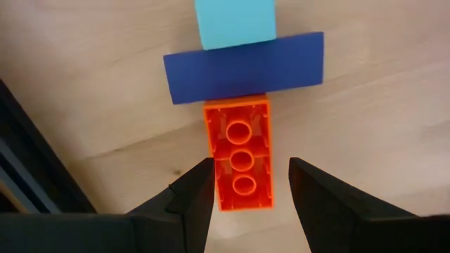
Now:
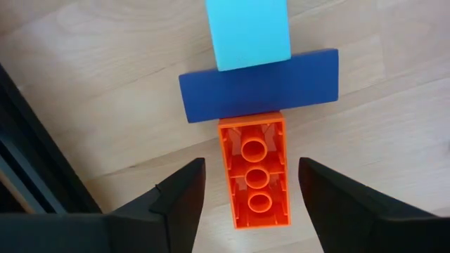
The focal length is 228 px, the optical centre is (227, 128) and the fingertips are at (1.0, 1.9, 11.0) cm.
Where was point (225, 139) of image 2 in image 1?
[210, 121]
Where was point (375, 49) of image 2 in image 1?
[360, 35]
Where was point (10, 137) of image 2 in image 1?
out of view
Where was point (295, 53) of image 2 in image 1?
[281, 36]
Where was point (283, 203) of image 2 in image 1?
[267, 186]
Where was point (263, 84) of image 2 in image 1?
[248, 66]
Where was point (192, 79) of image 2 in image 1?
[177, 60]
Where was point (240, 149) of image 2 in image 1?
[225, 131]
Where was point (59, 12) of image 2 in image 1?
out of view
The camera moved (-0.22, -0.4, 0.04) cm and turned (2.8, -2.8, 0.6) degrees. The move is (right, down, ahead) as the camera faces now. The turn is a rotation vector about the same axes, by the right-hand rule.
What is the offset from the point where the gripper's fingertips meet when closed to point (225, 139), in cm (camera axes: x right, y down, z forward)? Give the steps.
Match in image 1: (210, 121)
Lens distortion: small
With the camera's turn undone = (210, 121) rotated by (-2.8, 2.8, -0.6) degrees = (221, 132)
Disparity in y = 132 - 139 = -7 px, too small to triangulate
Depth by eye ≈ 12.7 cm
Right of the camera = (x - centre x) × depth / focal length = (225 - 227) × 12.7 / 228 = -0.1 cm
Down from the camera = (y - centre y) × depth / focal length = (139 - 128) × 12.7 / 228 = 0.6 cm
Offset = (right, down, depth) - fingertips = (-0.1, 0.6, 12.7) - (1.0, 1.9, 11.0) = (-1.1, -1.3, 1.7) cm
Between the fingers? no
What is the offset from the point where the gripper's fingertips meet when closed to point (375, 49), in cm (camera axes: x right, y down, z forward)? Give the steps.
Match in image 1: (360, 35)
Lens distortion: small
With the camera's turn undone = (360, 35) rotated by (-2.8, 2.8, -0.6) degrees = (372, 44)
Disparity in y = 44 - 49 = -5 px, too small to triangulate
Depth by eye ≈ 13.6 cm
Right of the camera ≈ 9.0 cm
Down from the camera ≈ -4.8 cm
Offset = (right, down, depth) - fingertips = (9.0, -4.8, 13.6) - (1.0, 1.9, 11.0) = (8.0, -6.7, 2.6) cm
Between the fingers? no
